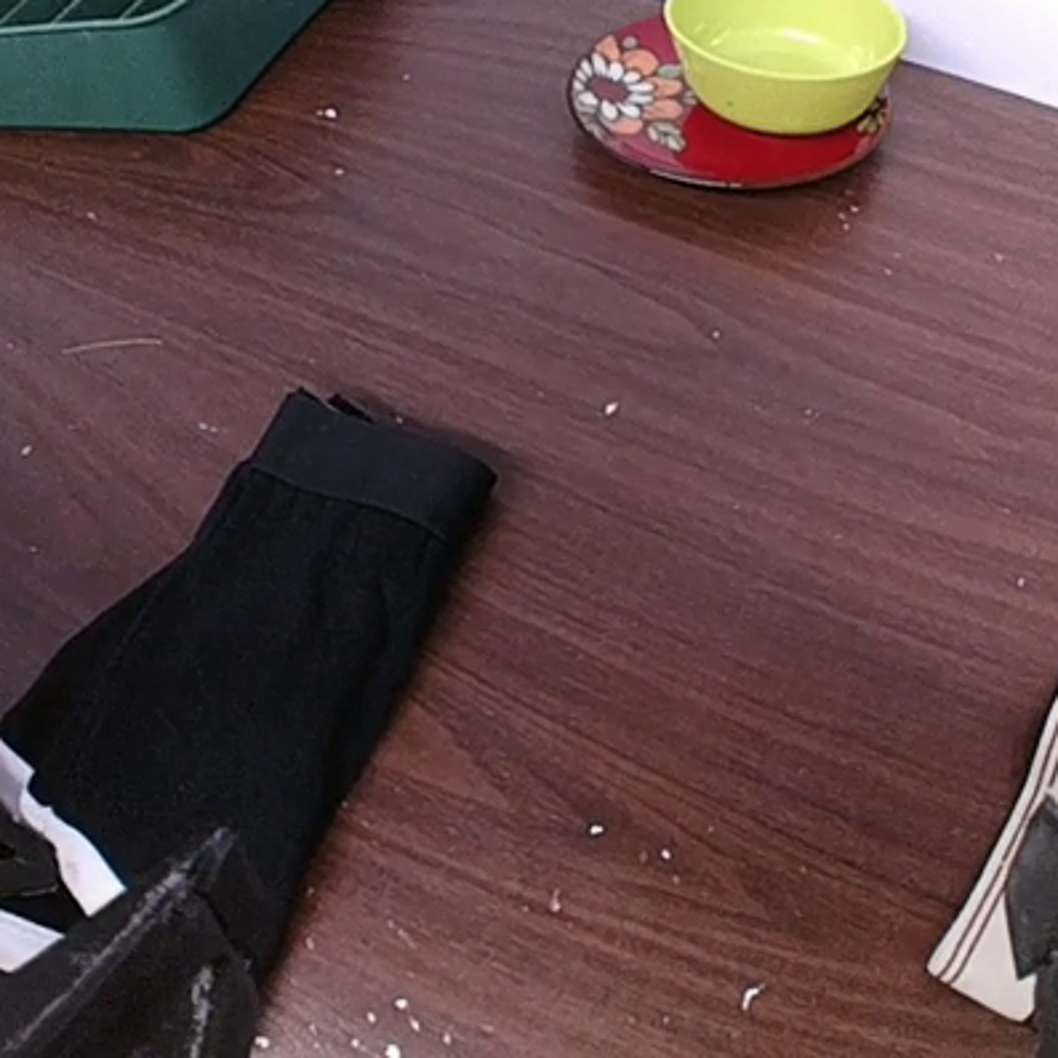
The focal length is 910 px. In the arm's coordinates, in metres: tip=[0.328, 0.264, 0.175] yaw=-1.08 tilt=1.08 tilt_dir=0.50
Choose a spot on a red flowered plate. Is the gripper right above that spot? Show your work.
Red flowered plate: at (632, 105)
Where the gripper would land: (659, 966)
Gap right in the image ≈ -0.002 m
Gap up in the image ≈ 0.370 m
Image right, in the arm's axes = (cos(yaw), sin(yaw)) = (cos(-1.08), sin(-1.08)) = (0.471, -0.882)
Image up, in the arm's axes = (-sin(yaw), cos(yaw)) = (0.882, 0.471)
Move = gap right · image right + gap up · image up = -0.002 · (0.471, -0.882) + 0.370 · (0.882, 0.471) = (0.325, 0.176) m
Target = tip + move = (0.328, 0.264) + (0.325, 0.176) = (0.653, 0.440) m
Length of the move = √(0.325² + 0.176²) = 0.370 m
Lined up (within 0.02 m)? 0.370 ≥ 0.02, so no
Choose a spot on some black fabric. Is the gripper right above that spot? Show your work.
Black fabric: at (230, 696)
Where the gripper would land: (659, 966)
Gap right in the image ≈ -0.130 m
Gap up in the image ≈ 0.074 m
Image right, in the arm's axes = (cos(yaw), sin(yaw)) = (cos(-1.08), sin(-1.08)) = (0.471, -0.882)
Image up, in the arm's axes = (-sin(yaw), cos(yaw)) = (0.882, 0.471)
Move = gap right · image right + gap up · image up = -0.130 · (0.471, -0.882) + 0.074 · (0.882, 0.471) = (0.004, 0.150) m
Target = tip + move = (0.328, 0.264) + (0.004, 0.150) = (0.332, 0.414) m
Length of the move = √(0.004² + 0.150²) = 0.150 m
Lined up (within 0.02 m)? 0.150 ≥ 0.02, so no
